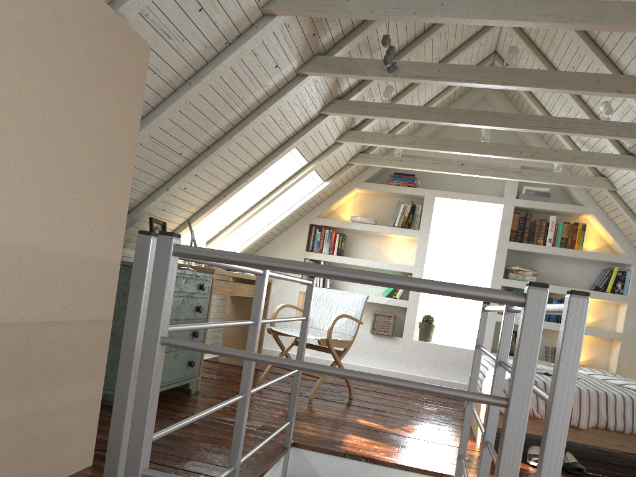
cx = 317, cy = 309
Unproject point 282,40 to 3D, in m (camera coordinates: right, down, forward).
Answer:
(-0.16, -1.25, 2.53)

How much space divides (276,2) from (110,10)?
2.55ft

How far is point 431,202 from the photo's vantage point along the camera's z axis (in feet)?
16.4

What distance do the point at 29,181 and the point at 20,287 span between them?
0.96 ft

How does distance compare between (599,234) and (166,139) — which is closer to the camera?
(166,139)

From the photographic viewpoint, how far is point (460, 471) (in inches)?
96.2

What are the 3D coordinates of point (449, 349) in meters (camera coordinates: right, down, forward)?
(1.19, 0.37, 4.96)

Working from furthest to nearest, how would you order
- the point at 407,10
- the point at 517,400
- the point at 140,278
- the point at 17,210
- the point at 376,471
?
the point at 376,471
the point at 407,10
the point at 17,210
the point at 140,278
the point at 517,400

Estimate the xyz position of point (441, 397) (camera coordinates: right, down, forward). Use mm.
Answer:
(1093, 779, 4817)

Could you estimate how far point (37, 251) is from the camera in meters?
1.57

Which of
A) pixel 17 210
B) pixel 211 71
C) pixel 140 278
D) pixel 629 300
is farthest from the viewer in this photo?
pixel 629 300

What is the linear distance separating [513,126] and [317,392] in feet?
7.46

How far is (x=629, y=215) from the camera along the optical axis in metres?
4.21

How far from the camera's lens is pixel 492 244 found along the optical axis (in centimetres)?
508

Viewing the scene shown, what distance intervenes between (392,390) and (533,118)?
251 cm

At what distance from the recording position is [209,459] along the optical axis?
7.45 feet

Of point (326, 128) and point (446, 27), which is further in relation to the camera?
point (326, 128)

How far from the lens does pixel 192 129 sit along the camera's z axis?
2735 millimetres

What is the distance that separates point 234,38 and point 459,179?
329cm

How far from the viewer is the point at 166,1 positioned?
6.29 feet

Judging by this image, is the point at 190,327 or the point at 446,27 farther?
the point at 446,27

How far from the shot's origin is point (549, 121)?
3155mm

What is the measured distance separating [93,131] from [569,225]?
423 centimetres
